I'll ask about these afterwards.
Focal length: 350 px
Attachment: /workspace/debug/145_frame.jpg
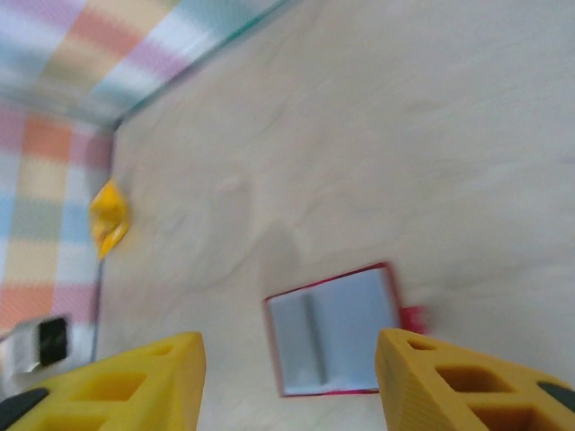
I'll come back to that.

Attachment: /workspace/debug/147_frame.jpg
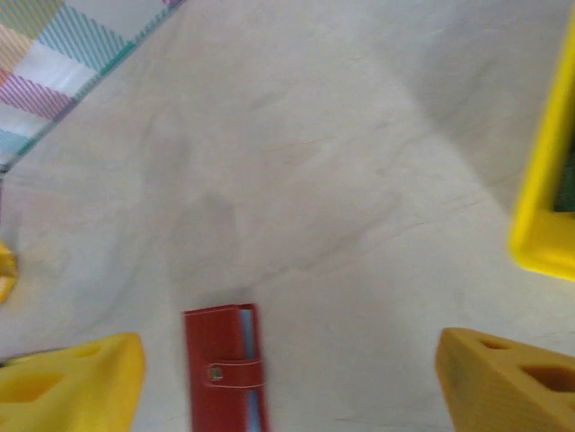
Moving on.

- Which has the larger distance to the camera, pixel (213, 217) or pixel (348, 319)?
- Pixel (213, 217).
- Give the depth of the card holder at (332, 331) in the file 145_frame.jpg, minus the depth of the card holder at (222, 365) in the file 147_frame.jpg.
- 0.051 meters.
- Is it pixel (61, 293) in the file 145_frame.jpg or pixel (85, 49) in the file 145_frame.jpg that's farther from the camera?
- Pixel (61, 293) in the file 145_frame.jpg.
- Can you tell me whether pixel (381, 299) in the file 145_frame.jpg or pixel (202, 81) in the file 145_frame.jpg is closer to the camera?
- Pixel (381, 299) in the file 145_frame.jpg.
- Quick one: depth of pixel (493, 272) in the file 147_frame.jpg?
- 0.193 meters.
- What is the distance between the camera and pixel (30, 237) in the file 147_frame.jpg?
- 0.591 meters.
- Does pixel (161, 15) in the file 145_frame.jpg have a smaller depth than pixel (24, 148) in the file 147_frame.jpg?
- Yes.
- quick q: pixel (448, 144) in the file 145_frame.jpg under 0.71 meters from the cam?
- Yes.
